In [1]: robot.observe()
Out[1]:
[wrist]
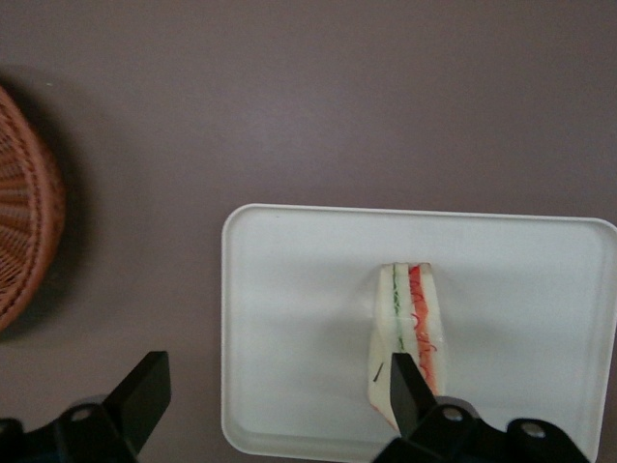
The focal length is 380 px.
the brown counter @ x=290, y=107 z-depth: 14.2 inches
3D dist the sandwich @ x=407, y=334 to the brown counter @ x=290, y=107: 9.2 inches
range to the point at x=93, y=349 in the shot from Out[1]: 15.9 inches
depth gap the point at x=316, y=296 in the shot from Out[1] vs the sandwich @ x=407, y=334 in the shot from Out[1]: 2.4 inches
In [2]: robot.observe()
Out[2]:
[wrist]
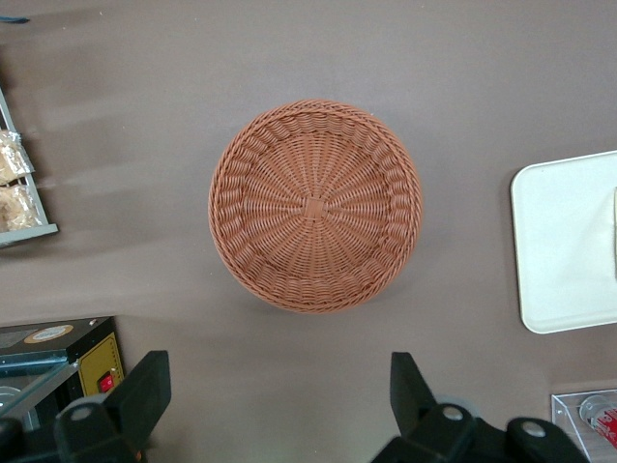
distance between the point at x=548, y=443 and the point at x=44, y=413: 22.9 inches
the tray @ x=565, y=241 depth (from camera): 22.3 inches
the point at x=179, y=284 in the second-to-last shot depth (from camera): 15.3 inches
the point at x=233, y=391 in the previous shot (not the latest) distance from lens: 15.5 inches
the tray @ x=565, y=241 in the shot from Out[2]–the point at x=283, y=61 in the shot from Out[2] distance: 19.8 inches
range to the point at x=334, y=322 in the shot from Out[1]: 14.9 inches
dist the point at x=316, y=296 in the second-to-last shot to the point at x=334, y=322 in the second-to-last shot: 1.3 inches
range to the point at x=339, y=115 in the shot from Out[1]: 14.0 inches
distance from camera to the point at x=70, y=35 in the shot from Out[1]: 14.5 inches
